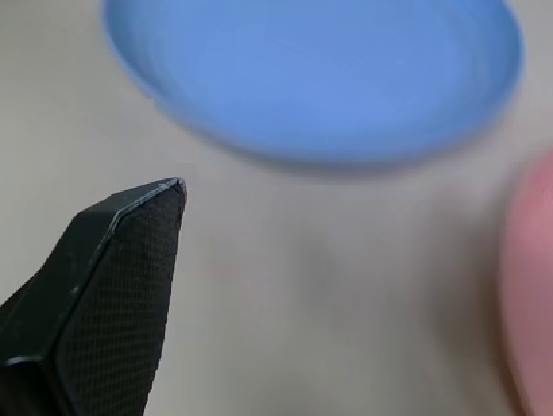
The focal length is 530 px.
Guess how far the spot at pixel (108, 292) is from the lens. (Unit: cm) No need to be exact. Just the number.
7
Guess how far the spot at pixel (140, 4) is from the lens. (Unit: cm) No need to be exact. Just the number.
25
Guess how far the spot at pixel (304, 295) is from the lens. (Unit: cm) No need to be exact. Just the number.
18
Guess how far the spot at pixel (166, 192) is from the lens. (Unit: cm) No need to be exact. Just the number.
9
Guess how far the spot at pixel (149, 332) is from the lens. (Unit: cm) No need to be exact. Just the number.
8
